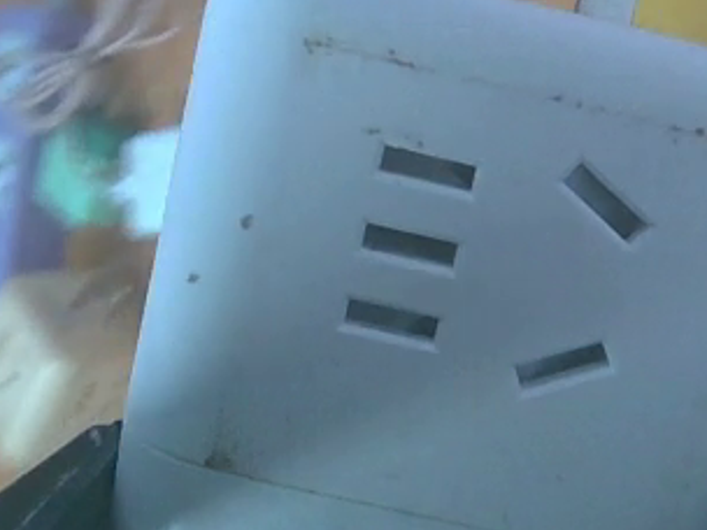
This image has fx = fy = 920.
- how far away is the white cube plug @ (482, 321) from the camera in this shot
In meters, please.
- Maybe 0.074 m.
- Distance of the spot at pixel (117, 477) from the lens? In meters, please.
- 0.084 m, roughly.
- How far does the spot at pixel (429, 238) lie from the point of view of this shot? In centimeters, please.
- Approximately 7.3 cm.
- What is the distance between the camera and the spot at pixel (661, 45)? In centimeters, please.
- I'd estimate 7.0 cm.
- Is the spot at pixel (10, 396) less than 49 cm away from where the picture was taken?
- yes
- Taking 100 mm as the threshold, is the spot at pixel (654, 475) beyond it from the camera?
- no
